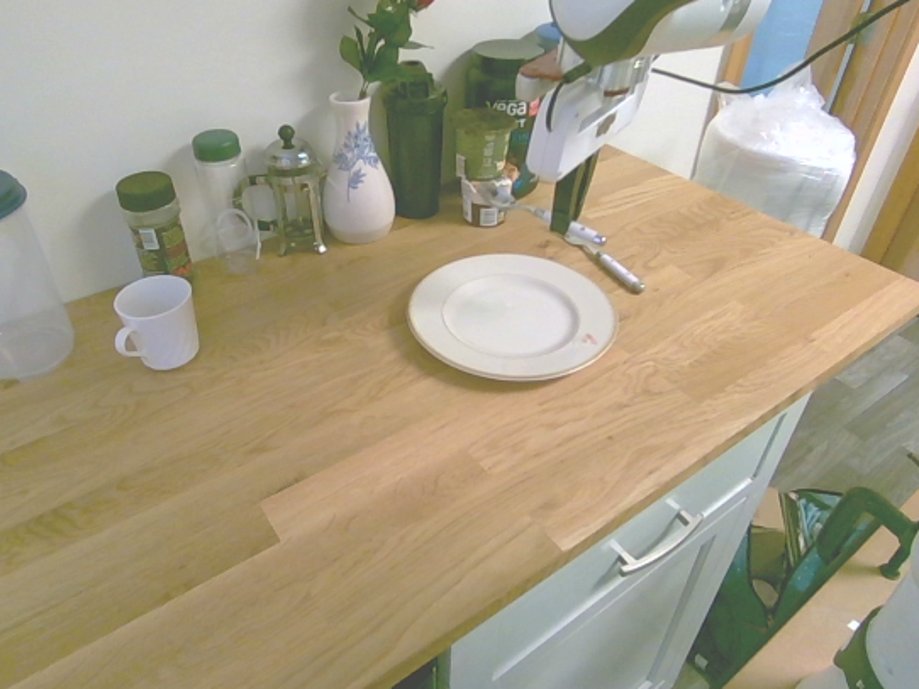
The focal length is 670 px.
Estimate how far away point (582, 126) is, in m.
0.636
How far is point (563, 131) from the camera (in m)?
0.609
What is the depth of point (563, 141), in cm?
61.5
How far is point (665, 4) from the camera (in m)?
0.443
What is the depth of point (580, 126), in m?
0.636
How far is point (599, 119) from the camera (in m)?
0.664
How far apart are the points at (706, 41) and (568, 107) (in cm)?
12.1
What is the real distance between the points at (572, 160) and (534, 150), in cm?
4.4
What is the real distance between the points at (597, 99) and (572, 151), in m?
0.054
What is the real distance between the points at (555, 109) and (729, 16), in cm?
15.4
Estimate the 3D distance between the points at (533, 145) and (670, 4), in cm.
20.1
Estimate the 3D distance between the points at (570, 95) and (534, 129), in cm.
4.3
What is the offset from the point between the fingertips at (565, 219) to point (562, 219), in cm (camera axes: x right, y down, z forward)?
-0.6, 0.1, -1.0
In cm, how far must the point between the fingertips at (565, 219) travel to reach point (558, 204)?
2.8
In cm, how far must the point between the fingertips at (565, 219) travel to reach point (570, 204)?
3.4
